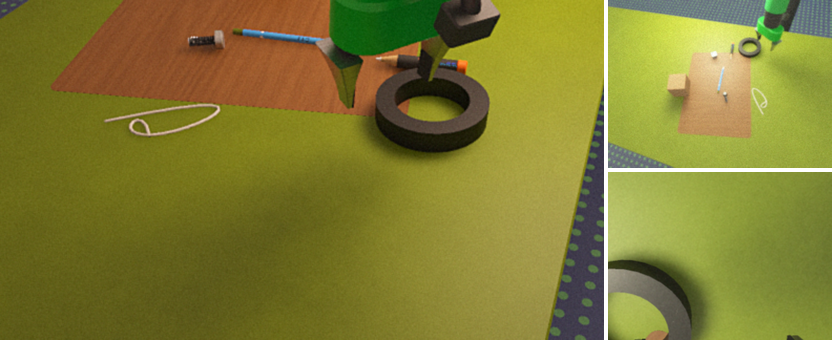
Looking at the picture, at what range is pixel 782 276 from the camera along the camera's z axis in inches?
7.48

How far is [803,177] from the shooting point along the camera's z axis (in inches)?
6.68

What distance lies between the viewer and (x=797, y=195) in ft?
0.567

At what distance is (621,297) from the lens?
177 mm

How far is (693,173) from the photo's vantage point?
6.25 inches

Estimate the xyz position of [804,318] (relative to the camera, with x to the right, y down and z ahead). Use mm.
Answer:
(80, 61, 205)

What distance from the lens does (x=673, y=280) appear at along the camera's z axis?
175mm

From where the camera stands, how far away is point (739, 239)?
0.579 feet

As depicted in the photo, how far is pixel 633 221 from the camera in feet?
0.530

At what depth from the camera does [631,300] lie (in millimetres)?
179
